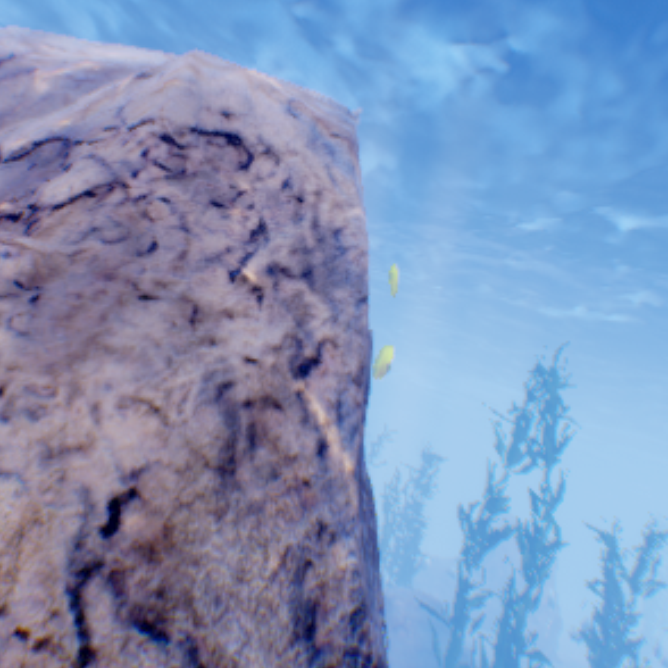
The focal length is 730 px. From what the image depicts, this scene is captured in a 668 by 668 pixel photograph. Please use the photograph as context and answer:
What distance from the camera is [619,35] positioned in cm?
1308

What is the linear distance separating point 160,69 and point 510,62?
505 inches

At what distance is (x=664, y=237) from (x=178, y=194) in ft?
68.1

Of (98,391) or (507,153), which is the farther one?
(507,153)

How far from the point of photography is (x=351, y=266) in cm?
291

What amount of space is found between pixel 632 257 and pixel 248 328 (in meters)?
22.8

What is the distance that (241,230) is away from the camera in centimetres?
284

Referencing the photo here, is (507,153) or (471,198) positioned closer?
(507,153)

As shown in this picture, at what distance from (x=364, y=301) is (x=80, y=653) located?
5.14ft

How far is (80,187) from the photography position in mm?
2890

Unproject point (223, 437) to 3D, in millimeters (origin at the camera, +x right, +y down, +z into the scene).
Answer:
(-336, 290, 2199)

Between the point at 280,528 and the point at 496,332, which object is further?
the point at 496,332

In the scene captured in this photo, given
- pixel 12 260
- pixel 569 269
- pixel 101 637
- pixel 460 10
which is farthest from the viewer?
pixel 569 269

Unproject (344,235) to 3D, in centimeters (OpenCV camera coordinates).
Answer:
(3, -42, 299)

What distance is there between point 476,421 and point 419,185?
5697cm

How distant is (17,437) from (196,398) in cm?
52

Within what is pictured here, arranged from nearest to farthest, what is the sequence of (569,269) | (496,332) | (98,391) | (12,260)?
(98,391)
(12,260)
(569,269)
(496,332)

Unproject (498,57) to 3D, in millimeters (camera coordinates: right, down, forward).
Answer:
(3357, -5751, 14714)

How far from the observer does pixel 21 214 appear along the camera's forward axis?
292cm

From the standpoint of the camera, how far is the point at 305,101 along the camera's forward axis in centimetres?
358

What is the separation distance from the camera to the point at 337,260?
290cm

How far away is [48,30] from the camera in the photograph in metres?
19.0

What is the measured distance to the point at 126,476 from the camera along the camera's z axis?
1.98m
